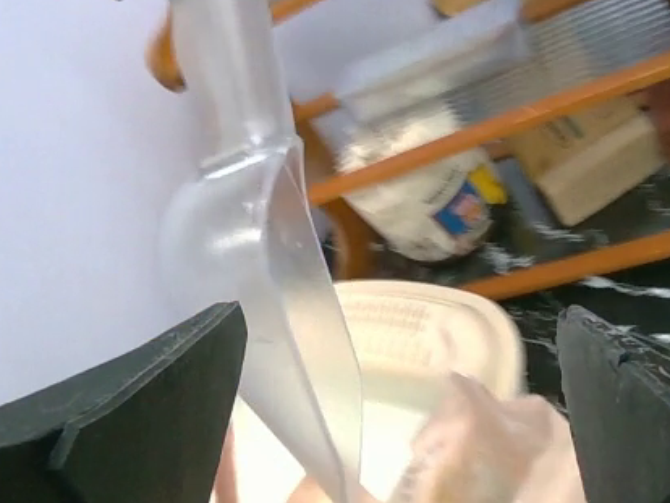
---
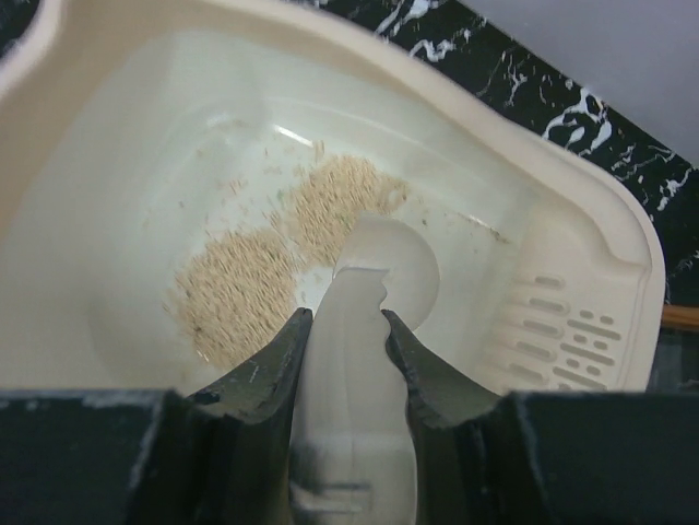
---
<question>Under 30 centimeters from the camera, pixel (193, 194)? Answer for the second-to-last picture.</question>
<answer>Yes</answer>
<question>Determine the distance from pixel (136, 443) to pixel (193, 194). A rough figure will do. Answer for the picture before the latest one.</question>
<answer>9 centimeters</answer>
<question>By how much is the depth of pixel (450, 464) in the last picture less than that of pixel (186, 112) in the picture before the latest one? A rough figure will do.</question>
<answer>58 centimeters</answer>
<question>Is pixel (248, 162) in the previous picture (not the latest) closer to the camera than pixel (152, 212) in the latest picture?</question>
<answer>Yes</answer>
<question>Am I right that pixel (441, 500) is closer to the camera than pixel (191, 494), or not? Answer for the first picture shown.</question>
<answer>No</answer>
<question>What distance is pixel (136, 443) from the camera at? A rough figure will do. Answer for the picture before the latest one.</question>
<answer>9 centimeters</answer>
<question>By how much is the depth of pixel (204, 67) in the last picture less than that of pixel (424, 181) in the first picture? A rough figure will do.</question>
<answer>22 centimeters</answer>
